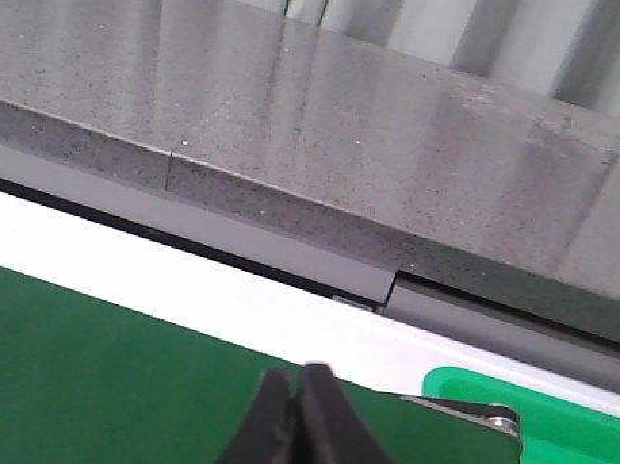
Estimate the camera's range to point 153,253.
The depth is 60.8 cm.
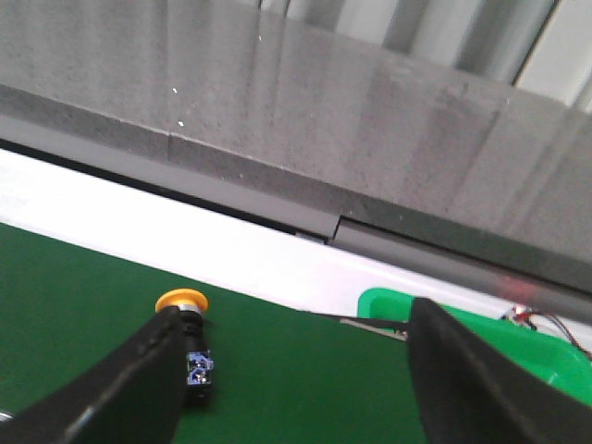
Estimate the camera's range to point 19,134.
The depth is 56.8 cm.
